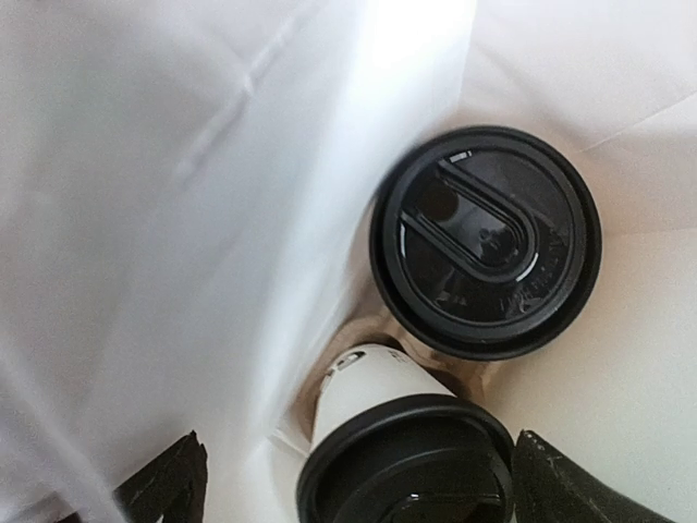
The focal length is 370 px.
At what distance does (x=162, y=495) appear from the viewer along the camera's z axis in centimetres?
6.8

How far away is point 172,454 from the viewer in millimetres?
78

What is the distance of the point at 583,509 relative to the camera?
54mm

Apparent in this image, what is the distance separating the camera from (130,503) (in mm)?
56

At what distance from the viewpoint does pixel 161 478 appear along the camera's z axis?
69 mm

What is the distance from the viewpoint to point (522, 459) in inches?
3.38
